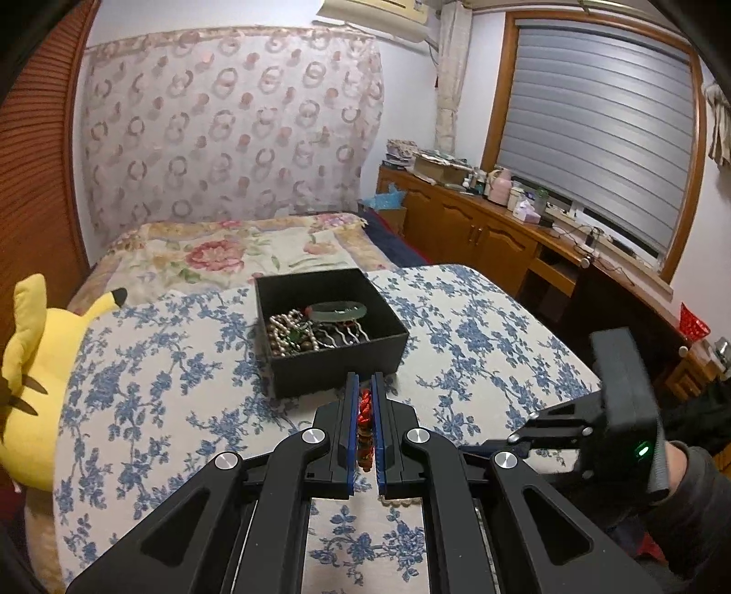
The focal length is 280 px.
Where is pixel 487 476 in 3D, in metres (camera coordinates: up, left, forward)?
(-0.047, -0.035, 0.065)

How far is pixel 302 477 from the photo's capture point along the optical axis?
0.210ft

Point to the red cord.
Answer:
[364,411]

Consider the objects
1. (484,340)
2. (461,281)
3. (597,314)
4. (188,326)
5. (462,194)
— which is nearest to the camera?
(188,326)

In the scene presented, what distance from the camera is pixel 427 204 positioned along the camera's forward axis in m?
1.799

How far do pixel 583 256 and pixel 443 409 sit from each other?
1.323 meters

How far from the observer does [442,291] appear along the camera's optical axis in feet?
1.470

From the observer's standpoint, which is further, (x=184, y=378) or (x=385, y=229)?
(x=385, y=229)

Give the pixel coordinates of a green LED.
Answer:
[643, 451]

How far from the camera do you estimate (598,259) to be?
110.2 cm

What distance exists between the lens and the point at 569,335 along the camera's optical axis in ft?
2.396

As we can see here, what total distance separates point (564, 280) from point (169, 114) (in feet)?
8.278

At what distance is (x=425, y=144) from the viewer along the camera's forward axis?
7.214 feet

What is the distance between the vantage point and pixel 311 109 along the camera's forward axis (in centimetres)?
164.5

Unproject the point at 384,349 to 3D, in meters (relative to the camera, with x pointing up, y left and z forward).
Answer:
(-0.035, -0.018, 0.258)

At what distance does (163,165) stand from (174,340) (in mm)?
1902

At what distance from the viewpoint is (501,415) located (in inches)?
10.28

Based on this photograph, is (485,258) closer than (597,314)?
No

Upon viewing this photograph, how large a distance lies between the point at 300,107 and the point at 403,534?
2235 mm
